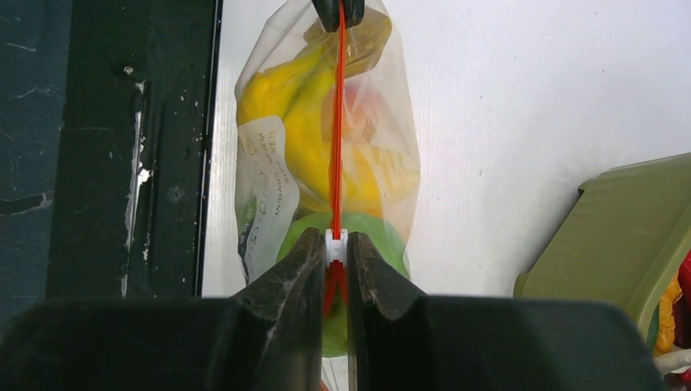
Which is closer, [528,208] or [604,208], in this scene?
[604,208]

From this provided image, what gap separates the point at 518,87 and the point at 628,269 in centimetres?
24.0

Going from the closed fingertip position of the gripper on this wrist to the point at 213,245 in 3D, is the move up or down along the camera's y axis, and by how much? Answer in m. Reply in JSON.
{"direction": "down", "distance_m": 0.035}

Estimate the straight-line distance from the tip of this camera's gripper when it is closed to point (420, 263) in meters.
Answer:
0.265

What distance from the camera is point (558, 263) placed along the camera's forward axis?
35.3 centimetres

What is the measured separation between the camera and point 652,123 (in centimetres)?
45.1

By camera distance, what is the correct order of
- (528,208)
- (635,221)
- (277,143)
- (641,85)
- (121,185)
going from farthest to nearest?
(641,85)
(528,208)
(121,185)
(635,221)
(277,143)

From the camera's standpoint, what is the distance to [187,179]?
358 mm

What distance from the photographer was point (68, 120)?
34.0 centimetres

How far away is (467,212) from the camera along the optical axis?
15.92 inches

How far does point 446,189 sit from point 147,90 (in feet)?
1.100

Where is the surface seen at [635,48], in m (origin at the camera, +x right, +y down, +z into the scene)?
(0.381, -0.189, 0.453)

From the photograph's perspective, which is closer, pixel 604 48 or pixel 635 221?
pixel 635 221

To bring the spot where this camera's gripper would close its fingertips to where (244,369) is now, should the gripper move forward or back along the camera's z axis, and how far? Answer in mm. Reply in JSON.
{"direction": "back", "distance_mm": 108}

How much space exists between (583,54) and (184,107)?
0.482 metres

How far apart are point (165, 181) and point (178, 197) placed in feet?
0.070

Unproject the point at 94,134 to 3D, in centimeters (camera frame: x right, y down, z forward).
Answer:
(-24.4, -5.8, 34.3)

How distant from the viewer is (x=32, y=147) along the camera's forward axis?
0.334m

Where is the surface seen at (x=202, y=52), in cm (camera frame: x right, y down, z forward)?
(-14.7, -14.8, 36.7)

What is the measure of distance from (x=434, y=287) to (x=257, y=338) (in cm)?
37.7

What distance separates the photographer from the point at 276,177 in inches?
7.19

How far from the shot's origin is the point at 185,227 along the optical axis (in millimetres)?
355

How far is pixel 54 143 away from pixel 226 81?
175 millimetres

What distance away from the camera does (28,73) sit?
33.7cm

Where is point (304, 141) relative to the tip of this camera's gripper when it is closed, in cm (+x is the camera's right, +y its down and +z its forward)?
(-1.7, -4.5, 3.0)

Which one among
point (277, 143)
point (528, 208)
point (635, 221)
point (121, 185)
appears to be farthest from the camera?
point (528, 208)

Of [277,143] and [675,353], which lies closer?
[277,143]
